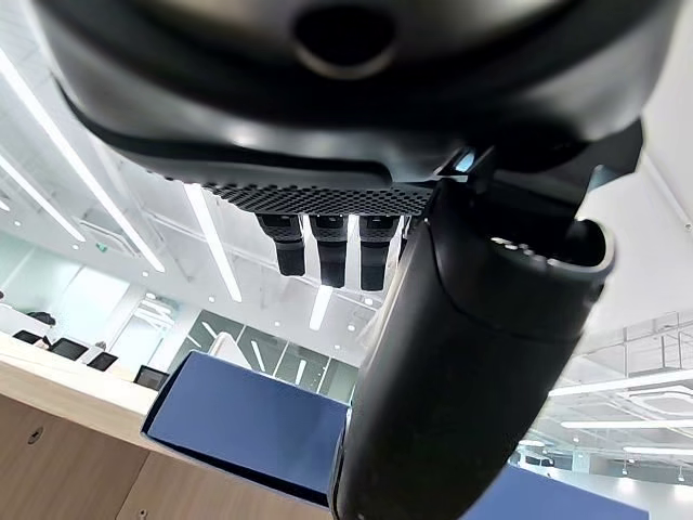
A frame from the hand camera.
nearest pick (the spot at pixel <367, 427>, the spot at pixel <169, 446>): the spot at pixel <367, 427>
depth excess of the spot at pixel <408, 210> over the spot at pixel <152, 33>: 50 millimetres
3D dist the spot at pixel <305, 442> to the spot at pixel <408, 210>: 112 millimetres
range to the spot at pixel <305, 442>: 145 millimetres
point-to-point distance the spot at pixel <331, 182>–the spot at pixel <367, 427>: 51 millimetres
